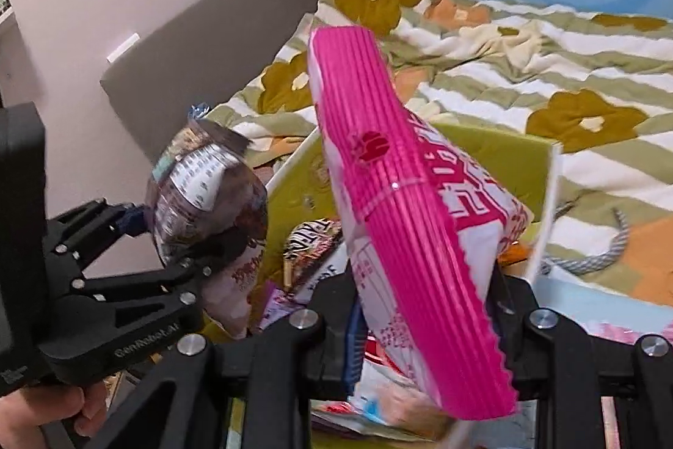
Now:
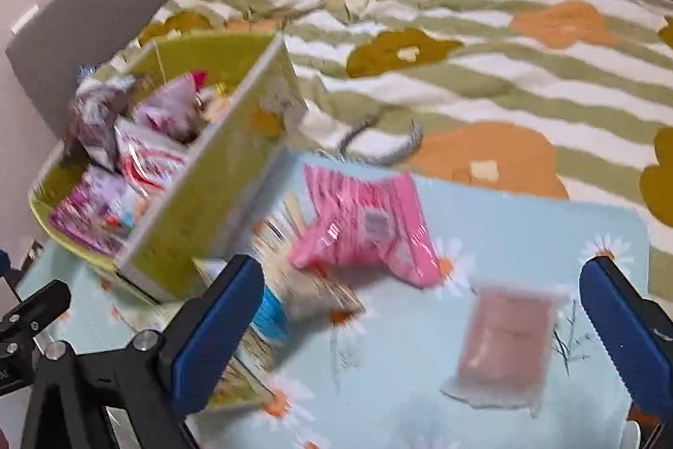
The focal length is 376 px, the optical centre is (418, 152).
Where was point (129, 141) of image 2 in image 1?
hidden
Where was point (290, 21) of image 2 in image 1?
[441, 70]
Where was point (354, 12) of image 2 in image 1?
[517, 66]
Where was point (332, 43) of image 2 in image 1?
[501, 103]
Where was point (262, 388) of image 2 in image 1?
out of view
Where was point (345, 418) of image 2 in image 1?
out of view
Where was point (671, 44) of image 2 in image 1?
out of view
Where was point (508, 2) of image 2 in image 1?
out of view
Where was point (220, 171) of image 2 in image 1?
hidden
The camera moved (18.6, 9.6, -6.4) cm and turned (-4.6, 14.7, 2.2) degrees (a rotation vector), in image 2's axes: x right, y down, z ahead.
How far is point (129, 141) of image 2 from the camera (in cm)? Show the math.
Same point in image 1: hidden, so can't triangulate
Depth ~ 27.8 cm
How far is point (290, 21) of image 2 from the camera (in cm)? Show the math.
Same point in image 1: (441, 70)
Lens distortion: too large to triangulate
Depth ~ 106.1 cm
